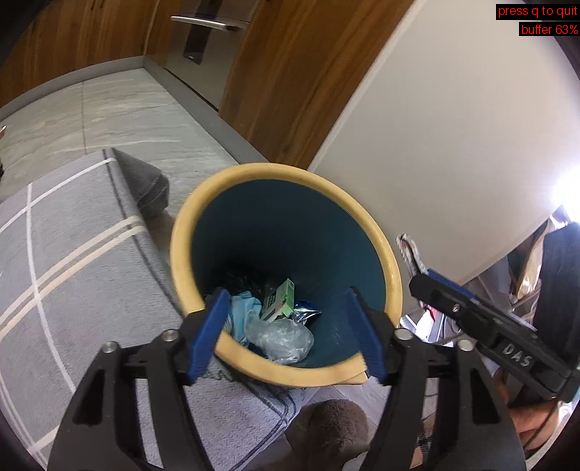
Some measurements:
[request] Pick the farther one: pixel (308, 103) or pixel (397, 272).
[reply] pixel (308, 103)
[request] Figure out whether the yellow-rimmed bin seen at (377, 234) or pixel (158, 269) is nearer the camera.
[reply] pixel (158, 269)
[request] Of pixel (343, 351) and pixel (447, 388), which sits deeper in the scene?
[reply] pixel (343, 351)
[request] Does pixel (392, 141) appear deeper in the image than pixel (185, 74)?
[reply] nope
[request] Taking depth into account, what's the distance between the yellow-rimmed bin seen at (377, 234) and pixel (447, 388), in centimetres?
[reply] 24.7
